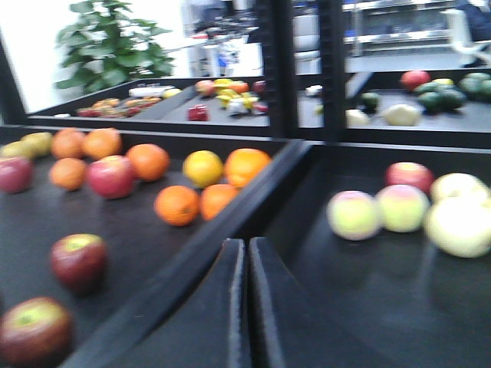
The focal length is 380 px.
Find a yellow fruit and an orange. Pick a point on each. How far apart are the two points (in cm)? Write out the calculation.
Yellow fruit: at (202, 166), depth ≈ 80.1 cm
Orange: at (149, 159), depth ≈ 87.0 cm
Gap in the image plane ≈ 13.0 cm
Depth gap = 87.0 − 80.1 = 6.9 cm
Distance = √(gap in the image plane² + depth gap²) = √(13.0² + 6.9²) = 14.7 cm
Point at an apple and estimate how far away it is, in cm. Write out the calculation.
Pixel: (111, 176)
Edges: (90, 185), (133, 170)
Size in pixels = √((133 − 90)² + (185 − 170)²) = 46 px
Real size ≈ 9.3 cm
Depth = focal length × real size ÷ size in pixels = 380 × 9.3 ÷ 46 = 76.8 cm
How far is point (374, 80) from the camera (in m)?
1.489
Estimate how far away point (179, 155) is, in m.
1.026
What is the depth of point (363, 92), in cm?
135.7
